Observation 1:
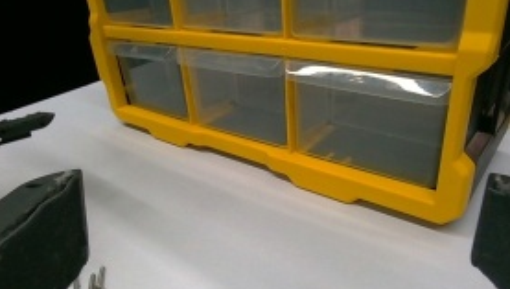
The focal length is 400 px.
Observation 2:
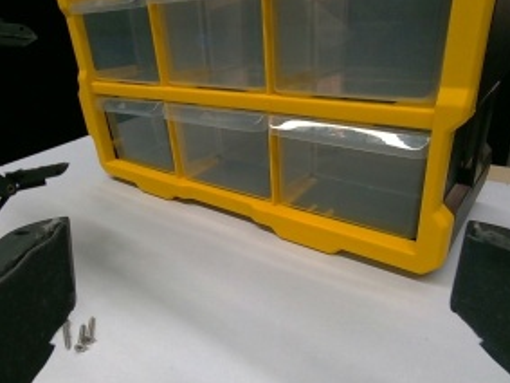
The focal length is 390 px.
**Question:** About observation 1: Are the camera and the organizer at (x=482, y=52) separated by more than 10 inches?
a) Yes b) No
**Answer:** b

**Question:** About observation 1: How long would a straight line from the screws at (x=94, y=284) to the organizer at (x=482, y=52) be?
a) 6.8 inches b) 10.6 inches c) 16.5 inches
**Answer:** b

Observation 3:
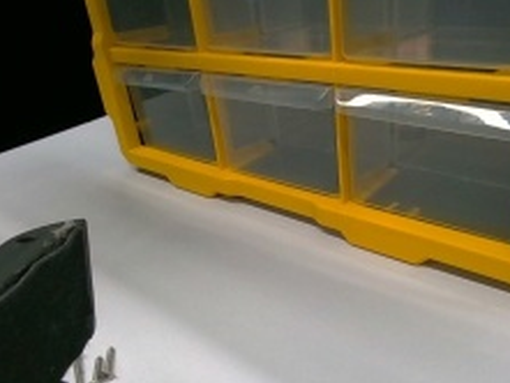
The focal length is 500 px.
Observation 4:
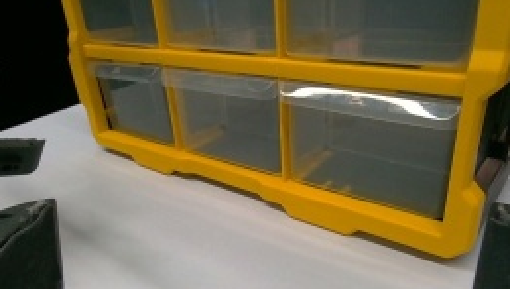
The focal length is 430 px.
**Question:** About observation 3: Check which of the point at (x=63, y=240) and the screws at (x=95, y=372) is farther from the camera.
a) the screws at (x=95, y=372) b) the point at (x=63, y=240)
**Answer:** a

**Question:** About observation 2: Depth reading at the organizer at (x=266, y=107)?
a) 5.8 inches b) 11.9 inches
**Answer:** b

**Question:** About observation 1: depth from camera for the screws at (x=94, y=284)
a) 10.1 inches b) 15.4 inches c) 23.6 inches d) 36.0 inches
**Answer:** a

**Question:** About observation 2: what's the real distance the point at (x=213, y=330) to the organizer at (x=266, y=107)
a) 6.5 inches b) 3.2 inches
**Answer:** a

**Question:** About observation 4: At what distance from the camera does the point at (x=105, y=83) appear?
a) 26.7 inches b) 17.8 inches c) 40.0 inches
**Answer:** b

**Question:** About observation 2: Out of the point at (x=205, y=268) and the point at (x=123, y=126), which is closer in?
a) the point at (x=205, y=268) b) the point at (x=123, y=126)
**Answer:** a

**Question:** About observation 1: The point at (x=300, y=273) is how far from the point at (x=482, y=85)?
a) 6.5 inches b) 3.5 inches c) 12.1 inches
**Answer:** a

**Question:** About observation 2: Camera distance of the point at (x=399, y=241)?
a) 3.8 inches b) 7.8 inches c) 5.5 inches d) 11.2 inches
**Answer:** d

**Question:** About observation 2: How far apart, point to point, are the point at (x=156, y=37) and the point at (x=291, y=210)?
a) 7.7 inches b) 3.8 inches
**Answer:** a

